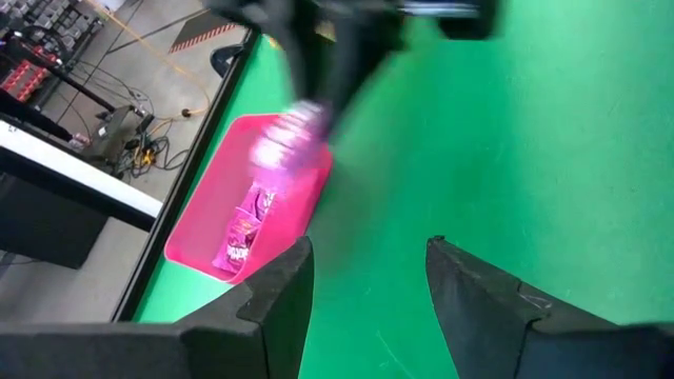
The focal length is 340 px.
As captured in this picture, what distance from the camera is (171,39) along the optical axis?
12.141 feet

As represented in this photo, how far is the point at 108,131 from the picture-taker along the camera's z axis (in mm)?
2932

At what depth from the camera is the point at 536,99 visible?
30.7cm

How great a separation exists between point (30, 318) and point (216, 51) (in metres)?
2.687

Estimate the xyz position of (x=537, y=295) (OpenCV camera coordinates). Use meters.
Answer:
(0.040, 0.021, 0.068)

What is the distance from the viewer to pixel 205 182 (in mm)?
387

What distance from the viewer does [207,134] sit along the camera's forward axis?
54.8 centimetres

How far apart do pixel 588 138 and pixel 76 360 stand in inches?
12.98

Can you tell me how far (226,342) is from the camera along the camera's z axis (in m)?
0.045

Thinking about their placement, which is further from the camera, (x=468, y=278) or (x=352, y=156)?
(x=352, y=156)

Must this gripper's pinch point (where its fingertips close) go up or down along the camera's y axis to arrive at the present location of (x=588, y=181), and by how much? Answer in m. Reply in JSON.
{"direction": "up", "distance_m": 0.028}

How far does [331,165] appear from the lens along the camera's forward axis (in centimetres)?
38.7

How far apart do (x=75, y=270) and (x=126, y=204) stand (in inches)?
44.40

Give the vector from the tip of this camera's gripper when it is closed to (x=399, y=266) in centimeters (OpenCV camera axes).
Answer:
(4.1, 4.5, 18.5)

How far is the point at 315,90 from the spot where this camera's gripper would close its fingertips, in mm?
142

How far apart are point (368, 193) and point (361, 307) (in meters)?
0.113

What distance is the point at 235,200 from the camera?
0.418 meters

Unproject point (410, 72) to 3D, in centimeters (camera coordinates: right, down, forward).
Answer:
(8.3, -14.3, 40.1)

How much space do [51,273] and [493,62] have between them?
3117mm

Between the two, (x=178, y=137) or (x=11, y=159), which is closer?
(x=11, y=159)

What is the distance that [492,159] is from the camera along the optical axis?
300 mm

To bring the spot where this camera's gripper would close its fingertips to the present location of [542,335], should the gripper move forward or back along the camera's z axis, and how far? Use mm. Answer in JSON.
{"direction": "back", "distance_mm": 55}

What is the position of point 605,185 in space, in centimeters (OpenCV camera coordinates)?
(19.4, -0.5, 24.7)

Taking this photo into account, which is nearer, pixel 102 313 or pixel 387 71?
pixel 387 71

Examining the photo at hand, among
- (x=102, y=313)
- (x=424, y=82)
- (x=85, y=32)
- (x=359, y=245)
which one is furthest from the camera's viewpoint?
(x=85, y=32)

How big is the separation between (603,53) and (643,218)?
0.159 m

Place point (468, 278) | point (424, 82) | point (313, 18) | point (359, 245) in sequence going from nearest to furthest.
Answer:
point (468, 278) → point (313, 18) → point (359, 245) → point (424, 82)
